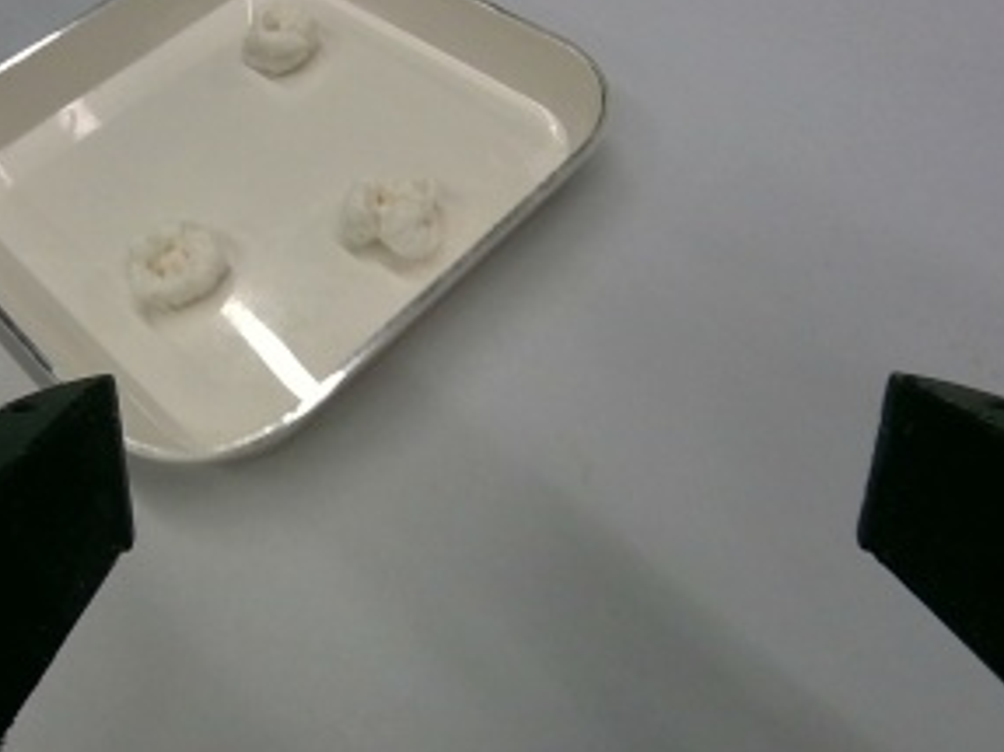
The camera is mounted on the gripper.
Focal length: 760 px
The white puffy morsel at (173,264): how wide in centimetres? -> 2 cm.
What's the distance from my viewpoint to the white puffy morsel at (173,264) in centimetres? -> 18 cm.
